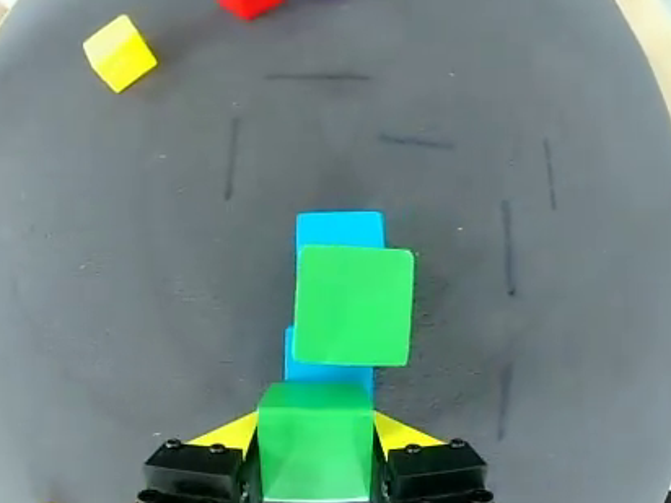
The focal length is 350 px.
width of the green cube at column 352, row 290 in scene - 2.9 centimetres
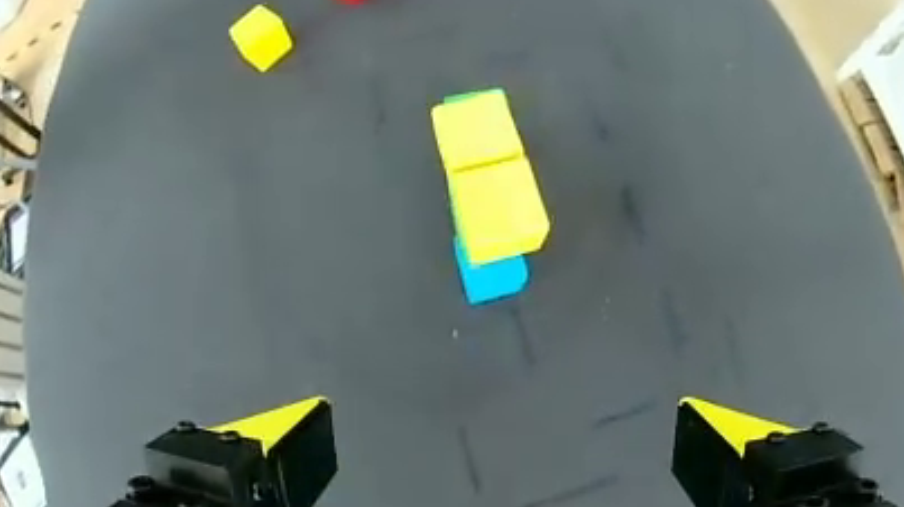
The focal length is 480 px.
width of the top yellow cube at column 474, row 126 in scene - 3.0 centimetres
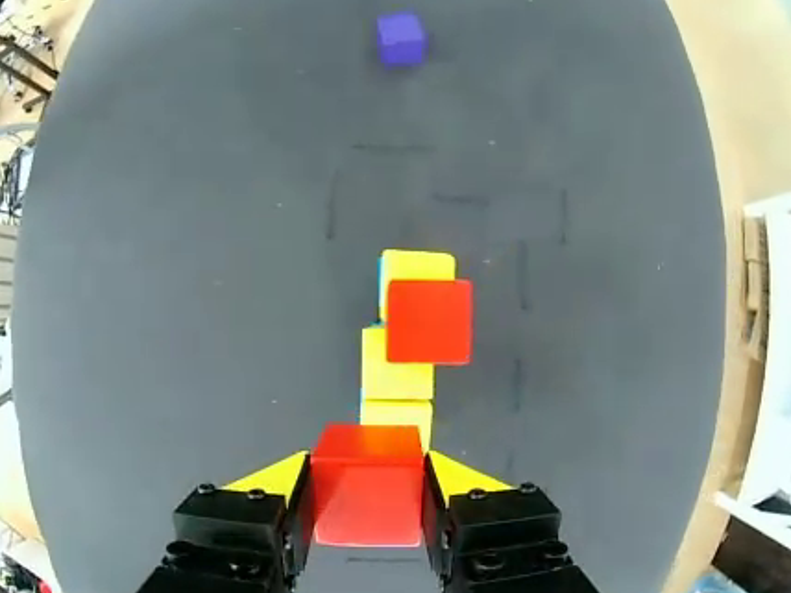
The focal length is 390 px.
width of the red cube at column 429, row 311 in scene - 3.0 centimetres
